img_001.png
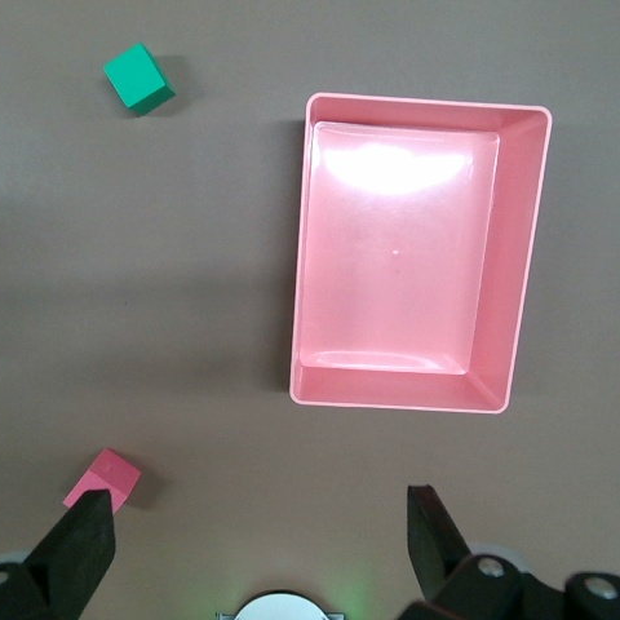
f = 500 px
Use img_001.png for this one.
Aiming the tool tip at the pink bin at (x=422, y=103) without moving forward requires 0.14 m right and 0.22 m up.
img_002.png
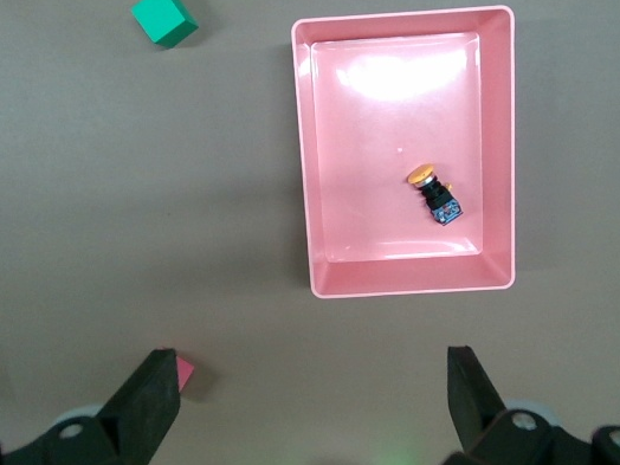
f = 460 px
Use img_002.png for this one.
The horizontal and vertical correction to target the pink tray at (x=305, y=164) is 0.03 m left and 0.04 m up.
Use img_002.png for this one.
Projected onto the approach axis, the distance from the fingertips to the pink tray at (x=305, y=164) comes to 0.37 m.
